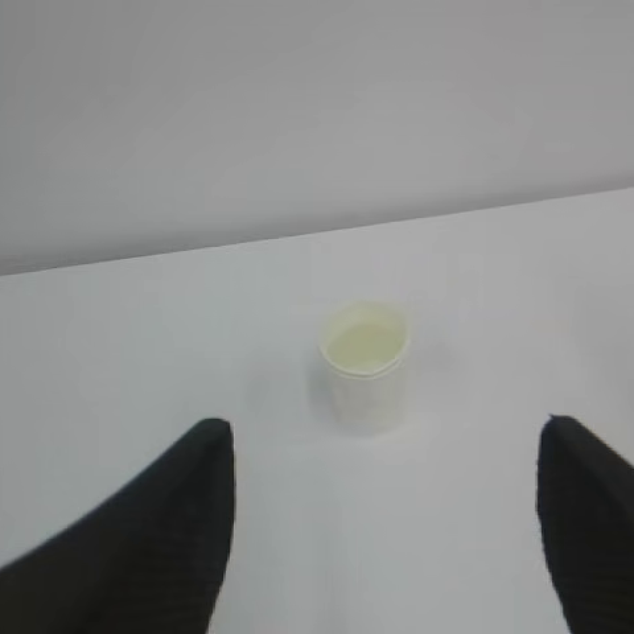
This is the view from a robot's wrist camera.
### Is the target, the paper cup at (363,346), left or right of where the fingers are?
left

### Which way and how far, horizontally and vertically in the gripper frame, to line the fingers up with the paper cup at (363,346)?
12 mm left; 146 mm down

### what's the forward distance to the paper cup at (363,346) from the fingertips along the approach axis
356 mm

